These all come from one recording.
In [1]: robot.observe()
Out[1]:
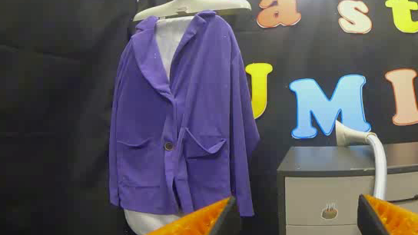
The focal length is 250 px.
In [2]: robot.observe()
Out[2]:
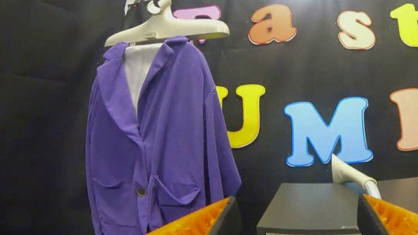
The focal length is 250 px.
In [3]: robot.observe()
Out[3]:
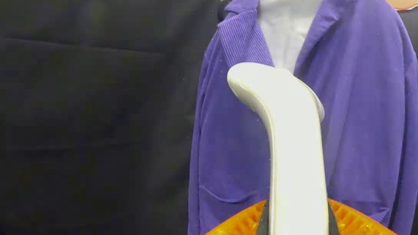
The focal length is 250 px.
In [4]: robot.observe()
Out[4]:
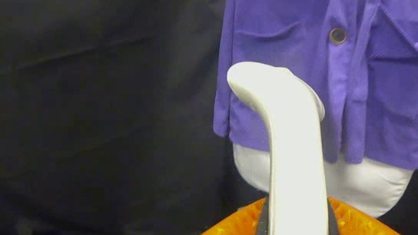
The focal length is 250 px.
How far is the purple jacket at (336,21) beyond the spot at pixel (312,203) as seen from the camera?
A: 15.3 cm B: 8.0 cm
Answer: A
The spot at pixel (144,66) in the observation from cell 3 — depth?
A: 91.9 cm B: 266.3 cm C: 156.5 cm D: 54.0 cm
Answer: A
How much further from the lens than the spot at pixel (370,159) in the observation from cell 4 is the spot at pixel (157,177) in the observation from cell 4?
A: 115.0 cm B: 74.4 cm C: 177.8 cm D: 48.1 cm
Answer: B
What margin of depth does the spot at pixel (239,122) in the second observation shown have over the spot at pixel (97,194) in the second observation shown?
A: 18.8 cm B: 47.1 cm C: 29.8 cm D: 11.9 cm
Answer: B
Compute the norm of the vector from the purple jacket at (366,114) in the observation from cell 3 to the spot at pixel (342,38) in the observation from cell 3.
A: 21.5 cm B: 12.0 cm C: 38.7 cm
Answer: B
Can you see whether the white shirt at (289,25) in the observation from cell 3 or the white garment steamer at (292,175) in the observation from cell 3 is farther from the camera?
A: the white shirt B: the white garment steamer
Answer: A
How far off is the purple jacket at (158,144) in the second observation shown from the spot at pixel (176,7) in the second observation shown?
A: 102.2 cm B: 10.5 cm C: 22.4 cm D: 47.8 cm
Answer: A
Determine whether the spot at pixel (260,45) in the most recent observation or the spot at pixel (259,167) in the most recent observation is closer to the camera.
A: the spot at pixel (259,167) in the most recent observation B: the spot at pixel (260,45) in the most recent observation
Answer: B
